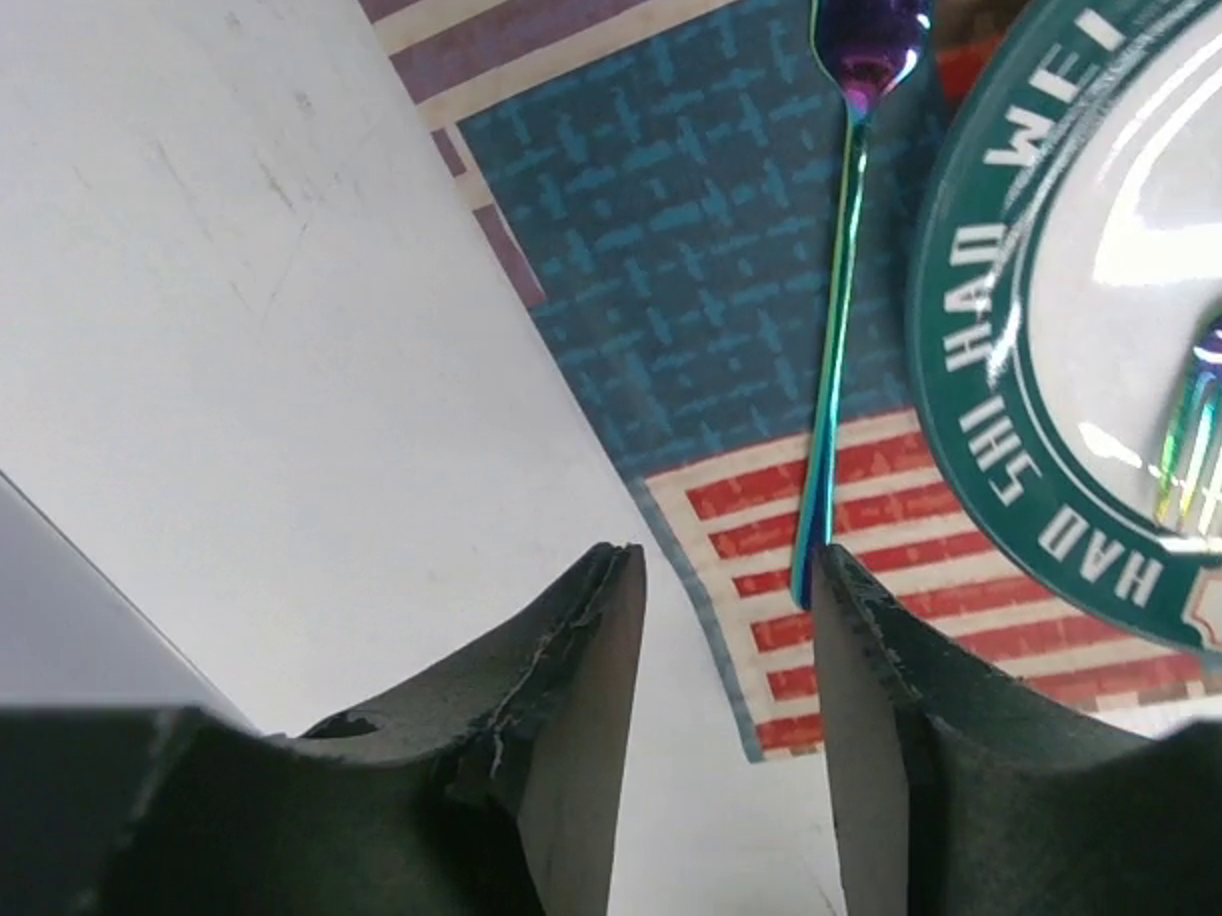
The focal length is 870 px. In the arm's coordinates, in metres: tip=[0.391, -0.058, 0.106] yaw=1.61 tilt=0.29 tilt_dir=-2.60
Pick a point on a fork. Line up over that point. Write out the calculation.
Fork: pixel (871, 25)
Going straight down, the gripper lands at: (774, 320)
Error right in the picture ≈ 0.017 m
Error up in the picture ≈ 0.069 m
Picture right, in the arm's axes = (cos(yaw), sin(yaw)) = (cos(1.61), sin(1.61)) = (-0.039, 0.999)
Picture up, in the arm's axes = (-sin(yaw), cos(yaw)) = (-0.999, -0.039)
Move = error right * picture right + error up * picture up = 0.017 * (-0.039, 0.999) + 0.069 * (-0.999, -0.039) = (-0.070, 0.014) m
Goal = tip + move = (0.391, -0.058) + (-0.070, 0.014) = (0.321, -0.044) m
Distance to move = sqrt((-0.070)^2 + 0.014^2) = 0.071 m
Lined up before moving (within 0.02 m)? 0.071 >= 0.02, so no
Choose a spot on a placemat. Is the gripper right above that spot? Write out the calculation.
Placemat: pixel (623, 95)
Going straight down, the gripper lands at: (774, 320)
Error right in the picture ≈ -0.036 m
Error up in the picture ≈ 0.053 m
Picture right, in the arm's axes = (cos(yaw), sin(yaw)) = (cos(1.61), sin(1.61)) = (-0.039, 0.999)
Picture up, in the arm's axes = (-sin(yaw), cos(yaw)) = (-0.999, -0.039)
Move = error right * picture right + error up * picture up = -0.036 * (-0.039, 0.999) + 0.053 * (-0.999, -0.039) = (-0.052, -0.038) m
Goal = tip + move = (0.391, -0.058) + (-0.052, -0.038) = (0.339, -0.096) m
Distance to move = sqrt((-0.052)^2 + (-0.038)^2) = 0.064 m
Lined up (within 0.02 m)? 0.064 >= 0.02, so no
